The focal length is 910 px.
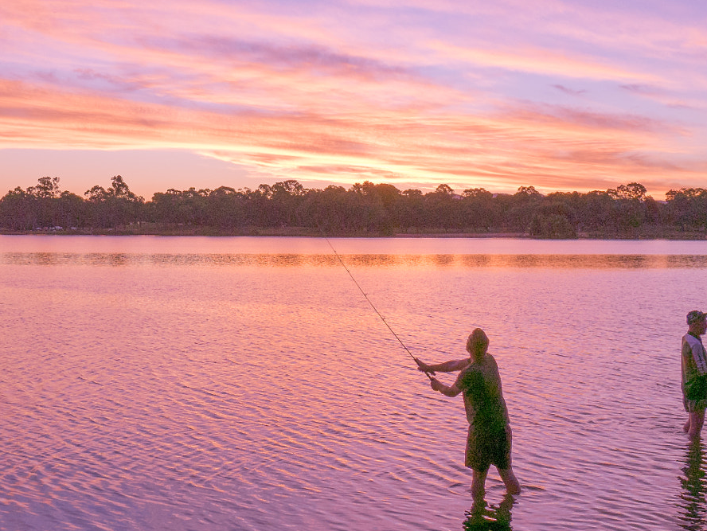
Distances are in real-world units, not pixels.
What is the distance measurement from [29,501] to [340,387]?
34.6 ft

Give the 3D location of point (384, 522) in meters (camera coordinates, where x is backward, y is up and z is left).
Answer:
(-11.15, -3.09, -0.34)

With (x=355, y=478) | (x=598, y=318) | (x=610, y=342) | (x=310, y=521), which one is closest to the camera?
(x=310, y=521)

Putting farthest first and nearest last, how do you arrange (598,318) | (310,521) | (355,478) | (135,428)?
(598,318)
(135,428)
(355,478)
(310,521)

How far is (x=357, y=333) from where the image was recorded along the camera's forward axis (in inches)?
1279

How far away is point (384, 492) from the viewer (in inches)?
494

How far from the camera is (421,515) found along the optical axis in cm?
1149

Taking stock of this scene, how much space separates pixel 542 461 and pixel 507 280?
51025 mm

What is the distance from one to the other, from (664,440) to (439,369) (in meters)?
6.12

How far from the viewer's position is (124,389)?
20303 mm

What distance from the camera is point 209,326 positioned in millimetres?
33887

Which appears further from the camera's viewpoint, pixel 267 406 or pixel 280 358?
pixel 280 358

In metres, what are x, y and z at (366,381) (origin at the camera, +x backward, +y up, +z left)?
(-22.31, -2.81, -0.25)

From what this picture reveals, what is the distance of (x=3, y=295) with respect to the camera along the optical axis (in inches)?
1749

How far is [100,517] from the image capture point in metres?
11.1

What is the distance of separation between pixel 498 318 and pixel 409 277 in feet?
95.2

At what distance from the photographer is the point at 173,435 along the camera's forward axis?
1593cm

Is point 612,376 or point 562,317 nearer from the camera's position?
point 612,376

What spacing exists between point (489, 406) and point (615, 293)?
42.9 meters

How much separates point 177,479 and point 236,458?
4.95 feet

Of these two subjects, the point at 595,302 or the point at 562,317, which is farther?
the point at 595,302

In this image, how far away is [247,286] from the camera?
5427 cm

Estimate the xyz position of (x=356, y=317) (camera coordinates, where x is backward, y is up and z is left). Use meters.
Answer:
(-38.45, -2.16, -0.01)
